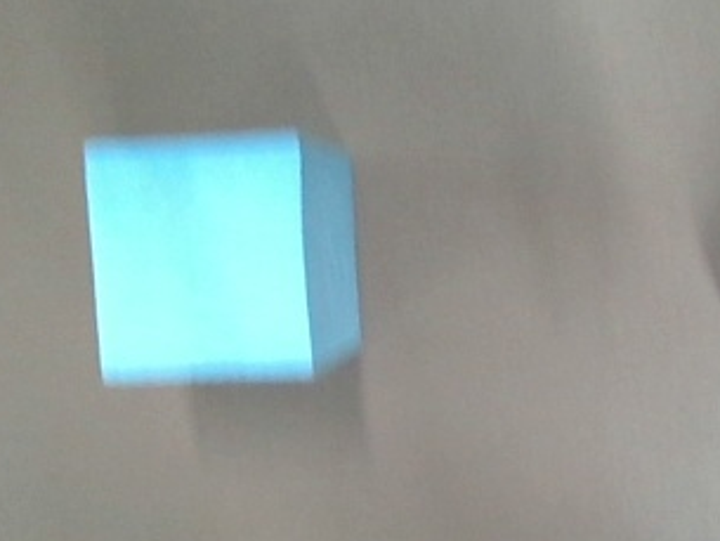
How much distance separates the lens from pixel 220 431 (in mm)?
319

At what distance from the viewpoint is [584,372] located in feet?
0.948

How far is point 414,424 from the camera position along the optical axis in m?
0.303

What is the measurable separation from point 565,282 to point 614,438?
0.176 ft

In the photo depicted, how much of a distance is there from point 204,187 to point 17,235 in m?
0.108

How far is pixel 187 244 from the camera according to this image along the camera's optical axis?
0.841 feet

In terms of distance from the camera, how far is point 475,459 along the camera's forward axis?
0.298 metres

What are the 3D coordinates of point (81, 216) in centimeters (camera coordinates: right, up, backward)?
(-9.2, 1.7, -32.7)

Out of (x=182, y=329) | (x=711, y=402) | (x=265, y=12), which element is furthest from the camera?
(x=265, y=12)

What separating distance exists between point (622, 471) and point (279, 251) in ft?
0.433

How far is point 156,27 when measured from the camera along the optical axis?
12.51 inches

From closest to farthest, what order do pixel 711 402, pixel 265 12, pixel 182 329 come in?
pixel 182 329 → pixel 711 402 → pixel 265 12

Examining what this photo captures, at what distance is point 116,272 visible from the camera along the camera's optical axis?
26.1cm

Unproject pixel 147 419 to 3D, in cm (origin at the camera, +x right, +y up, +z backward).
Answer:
(-7.2, -5.1, -32.5)

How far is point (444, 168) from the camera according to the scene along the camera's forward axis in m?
0.297

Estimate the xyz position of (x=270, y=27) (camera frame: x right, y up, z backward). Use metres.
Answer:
(-0.027, 0.077, -0.309)

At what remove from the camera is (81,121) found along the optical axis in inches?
12.81

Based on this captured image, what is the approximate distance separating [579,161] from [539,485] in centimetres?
10.6

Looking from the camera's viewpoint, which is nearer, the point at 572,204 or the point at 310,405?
the point at 572,204

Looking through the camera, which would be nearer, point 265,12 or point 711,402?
point 711,402

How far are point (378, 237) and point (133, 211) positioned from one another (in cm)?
8.0

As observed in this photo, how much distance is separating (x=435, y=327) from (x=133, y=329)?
0.094 m

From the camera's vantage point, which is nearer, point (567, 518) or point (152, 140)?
point (567, 518)
